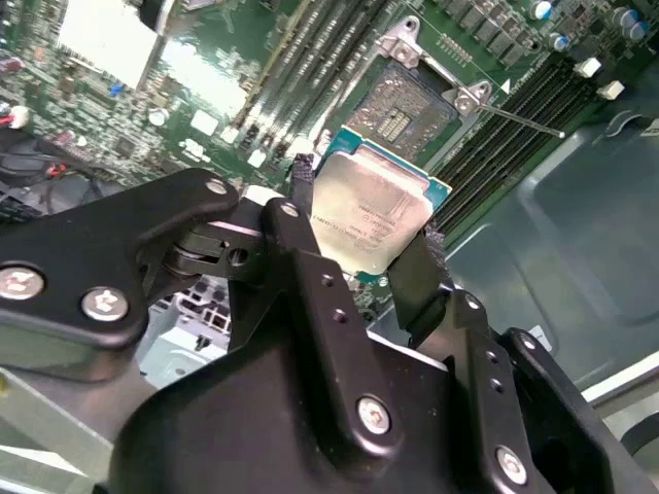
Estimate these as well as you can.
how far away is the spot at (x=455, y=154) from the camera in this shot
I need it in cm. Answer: ~25.7 centimetres
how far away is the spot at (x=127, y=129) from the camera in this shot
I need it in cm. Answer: ~25.8 centimetres
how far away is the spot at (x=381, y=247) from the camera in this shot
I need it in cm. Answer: ~15.3 centimetres
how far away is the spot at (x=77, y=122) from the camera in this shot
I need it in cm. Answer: ~25.6 centimetres
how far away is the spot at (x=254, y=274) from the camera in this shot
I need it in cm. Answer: ~10.9 centimetres
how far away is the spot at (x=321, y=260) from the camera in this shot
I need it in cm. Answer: ~9.1 centimetres
